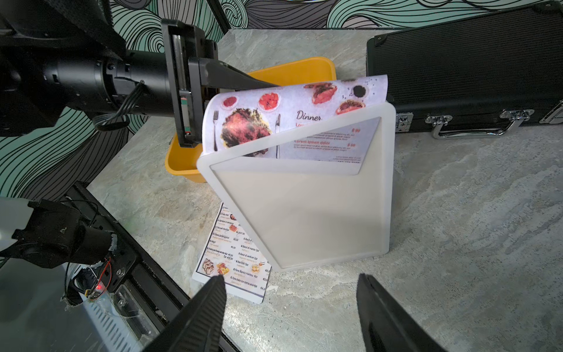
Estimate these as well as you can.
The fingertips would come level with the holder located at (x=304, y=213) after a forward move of 111 millimeters.
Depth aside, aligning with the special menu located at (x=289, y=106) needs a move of 2 millimeters right and 63 millimeters up.
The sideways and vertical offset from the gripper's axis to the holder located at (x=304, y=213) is 19 millimeters right and 42 millimeters down.
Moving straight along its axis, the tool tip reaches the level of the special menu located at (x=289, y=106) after 96 millimeters.
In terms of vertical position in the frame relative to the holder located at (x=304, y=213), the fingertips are further down.
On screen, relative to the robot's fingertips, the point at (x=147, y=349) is lower.
